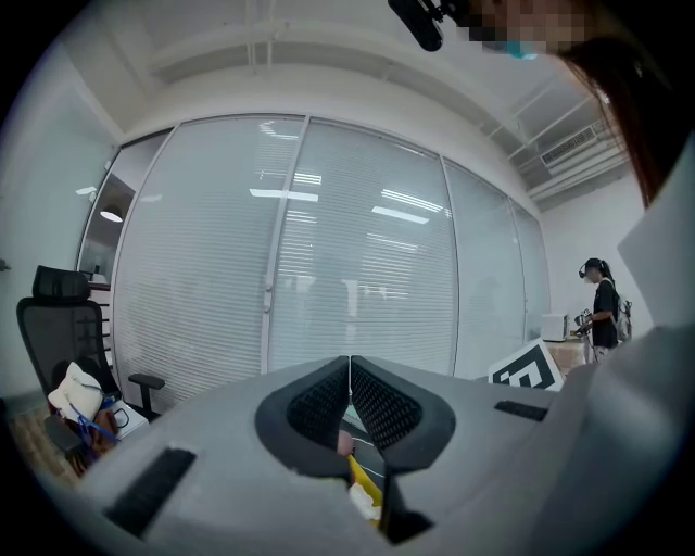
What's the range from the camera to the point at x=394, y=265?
848 millimeters

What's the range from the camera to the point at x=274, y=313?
685 millimeters

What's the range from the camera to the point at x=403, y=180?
940 millimeters

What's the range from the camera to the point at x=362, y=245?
821 millimeters

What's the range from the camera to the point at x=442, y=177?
1033 millimeters

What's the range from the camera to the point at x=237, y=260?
674 millimeters

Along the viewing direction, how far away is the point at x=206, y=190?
663 millimeters

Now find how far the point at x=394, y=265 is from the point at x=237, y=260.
781 millimeters

